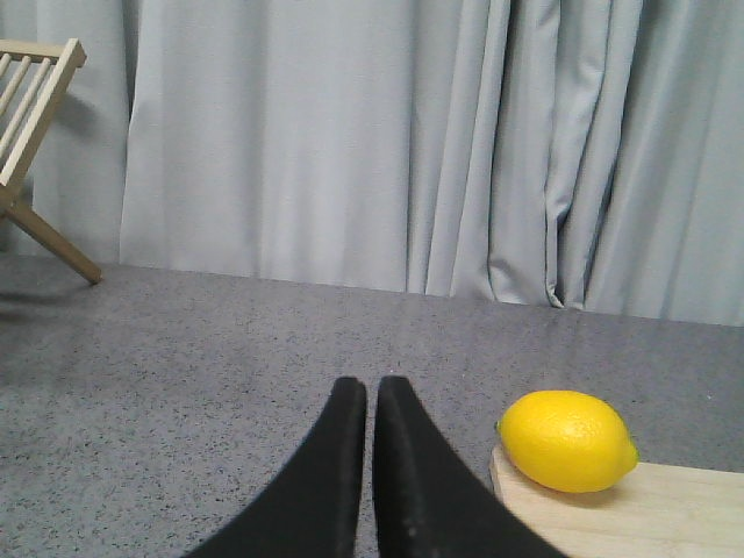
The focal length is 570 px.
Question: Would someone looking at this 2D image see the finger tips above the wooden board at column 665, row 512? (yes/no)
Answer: yes

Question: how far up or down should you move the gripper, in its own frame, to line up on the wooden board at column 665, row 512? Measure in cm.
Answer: down: 22.9 centimetres

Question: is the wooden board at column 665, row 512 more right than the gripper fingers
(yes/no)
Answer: yes

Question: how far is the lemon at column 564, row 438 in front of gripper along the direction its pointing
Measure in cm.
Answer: 21.2 centimetres

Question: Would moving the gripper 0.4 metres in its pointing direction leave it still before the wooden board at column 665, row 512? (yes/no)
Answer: no

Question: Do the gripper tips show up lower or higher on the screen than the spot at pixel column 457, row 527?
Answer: higher

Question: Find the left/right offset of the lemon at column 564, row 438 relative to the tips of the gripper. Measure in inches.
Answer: right: 5.1 inches

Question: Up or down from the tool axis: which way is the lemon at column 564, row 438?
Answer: down

